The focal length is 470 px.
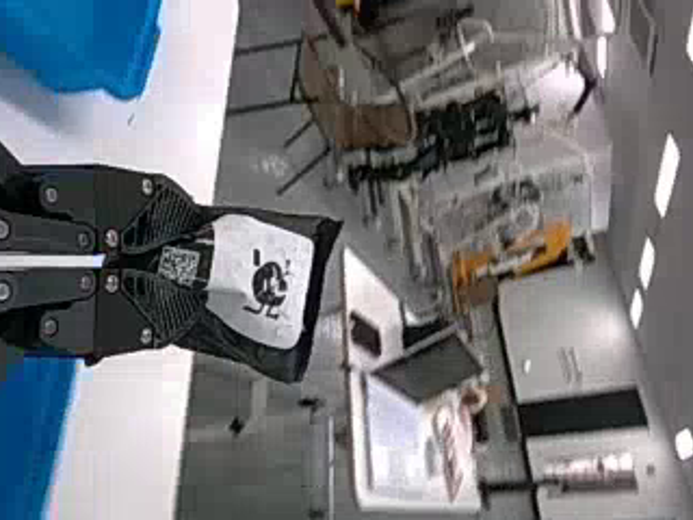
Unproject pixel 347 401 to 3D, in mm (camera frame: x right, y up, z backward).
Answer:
(2, -298, -990)

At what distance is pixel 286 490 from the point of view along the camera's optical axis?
6.209ft

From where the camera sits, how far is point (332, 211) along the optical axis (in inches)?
120.63

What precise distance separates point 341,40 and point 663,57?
403.7 centimetres

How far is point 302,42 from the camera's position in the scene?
2040mm

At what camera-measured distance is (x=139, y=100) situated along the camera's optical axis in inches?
20.83

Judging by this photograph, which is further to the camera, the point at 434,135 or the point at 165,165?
the point at 434,135

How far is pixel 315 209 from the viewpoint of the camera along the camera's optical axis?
2.833m

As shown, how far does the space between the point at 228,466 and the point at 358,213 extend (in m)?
2.231

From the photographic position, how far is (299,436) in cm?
208.2

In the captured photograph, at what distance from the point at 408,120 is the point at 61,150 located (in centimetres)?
198.1

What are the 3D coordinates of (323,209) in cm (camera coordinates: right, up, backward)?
(-14.3, 31.9, -294.7)

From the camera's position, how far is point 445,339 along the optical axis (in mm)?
1054

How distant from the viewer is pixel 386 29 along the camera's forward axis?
4969 millimetres

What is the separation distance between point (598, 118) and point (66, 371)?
671.9 centimetres

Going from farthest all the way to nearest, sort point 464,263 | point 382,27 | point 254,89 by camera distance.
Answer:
point 464,263 → point 382,27 → point 254,89

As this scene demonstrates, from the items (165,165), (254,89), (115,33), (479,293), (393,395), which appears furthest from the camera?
(479,293)

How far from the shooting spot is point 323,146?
322.1 centimetres

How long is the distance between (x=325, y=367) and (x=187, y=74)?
1953 mm

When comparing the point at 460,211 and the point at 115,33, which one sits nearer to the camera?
the point at 115,33

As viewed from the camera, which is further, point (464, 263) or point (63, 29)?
point (464, 263)

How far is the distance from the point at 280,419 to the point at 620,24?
5535 mm

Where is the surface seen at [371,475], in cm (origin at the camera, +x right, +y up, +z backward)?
(5.1, -44.8, -97.4)
